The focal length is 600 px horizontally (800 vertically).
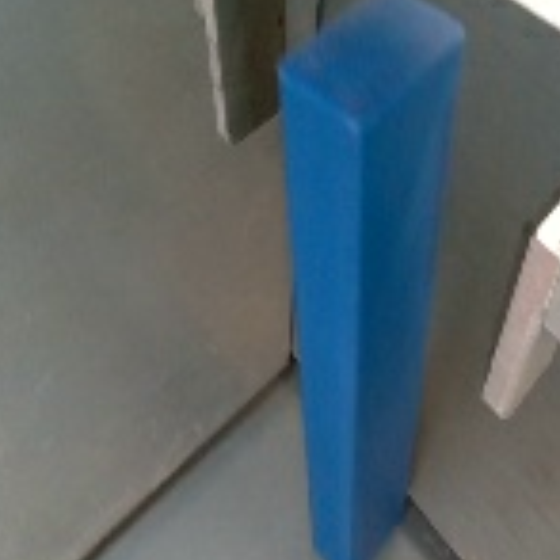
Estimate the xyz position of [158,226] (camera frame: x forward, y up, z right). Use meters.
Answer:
(0.233, 0.015, -0.046)

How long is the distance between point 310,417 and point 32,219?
0.374 feet

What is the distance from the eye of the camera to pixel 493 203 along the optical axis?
207 mm

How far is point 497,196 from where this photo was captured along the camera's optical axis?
8.14 inches

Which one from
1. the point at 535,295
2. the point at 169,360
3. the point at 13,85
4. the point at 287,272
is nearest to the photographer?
the point at 535,295

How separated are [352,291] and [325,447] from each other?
0.182 ft

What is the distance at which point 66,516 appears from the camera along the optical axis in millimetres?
216

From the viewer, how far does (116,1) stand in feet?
0.749

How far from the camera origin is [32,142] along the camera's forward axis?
215 mm

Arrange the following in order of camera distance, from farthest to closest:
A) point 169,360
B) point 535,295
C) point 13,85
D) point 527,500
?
point 169,360
point 13,85
point 527,500
point 535,295

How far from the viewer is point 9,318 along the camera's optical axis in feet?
0.689

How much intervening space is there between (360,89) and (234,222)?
0.144 metres

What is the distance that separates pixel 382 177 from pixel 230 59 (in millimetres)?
65

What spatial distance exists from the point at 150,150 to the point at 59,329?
0.196ft

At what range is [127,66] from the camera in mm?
230

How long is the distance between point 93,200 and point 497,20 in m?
0.153

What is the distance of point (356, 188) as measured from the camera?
0.110 m

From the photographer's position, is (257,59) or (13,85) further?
(13,85)

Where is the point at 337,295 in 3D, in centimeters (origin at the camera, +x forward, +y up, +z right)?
(13.0, -0.3, 1.3)

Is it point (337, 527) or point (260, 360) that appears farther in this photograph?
point (260, 360)

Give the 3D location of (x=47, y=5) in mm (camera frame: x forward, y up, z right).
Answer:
(218, 71, -80)

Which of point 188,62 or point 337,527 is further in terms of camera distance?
point 188,62

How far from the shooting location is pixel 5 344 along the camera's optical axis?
0.687 feet
